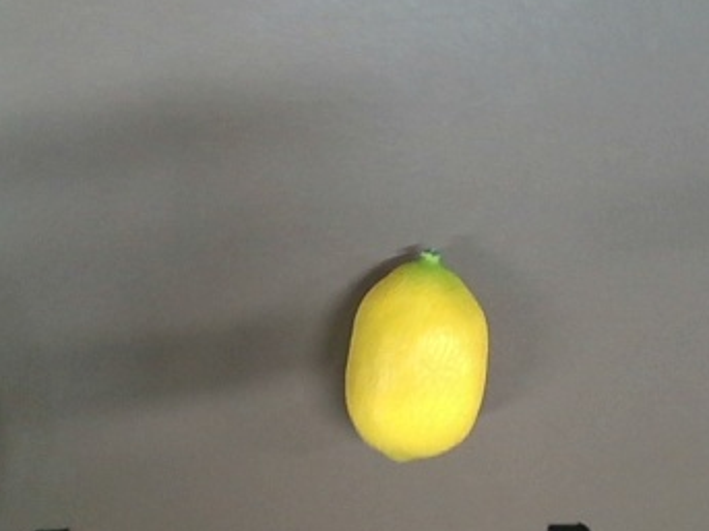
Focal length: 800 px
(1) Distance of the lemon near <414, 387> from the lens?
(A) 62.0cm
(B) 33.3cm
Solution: B
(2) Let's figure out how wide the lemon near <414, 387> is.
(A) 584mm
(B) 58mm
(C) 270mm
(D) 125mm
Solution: B
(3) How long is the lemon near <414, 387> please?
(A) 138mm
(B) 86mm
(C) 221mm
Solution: B
